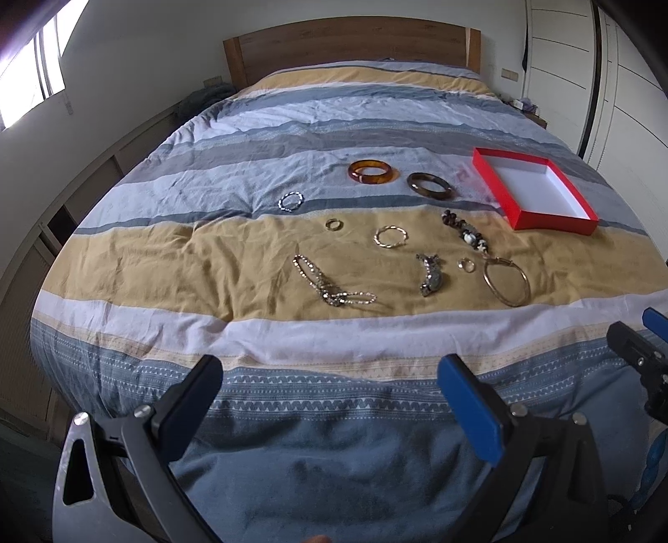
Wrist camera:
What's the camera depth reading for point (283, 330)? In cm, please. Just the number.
24.8
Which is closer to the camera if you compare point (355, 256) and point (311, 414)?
point (311, 414)
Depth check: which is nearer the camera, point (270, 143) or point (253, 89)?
point (270, 143)
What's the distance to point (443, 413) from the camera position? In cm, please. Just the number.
17.1
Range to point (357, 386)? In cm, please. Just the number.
18.6
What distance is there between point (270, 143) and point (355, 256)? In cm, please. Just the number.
45.2
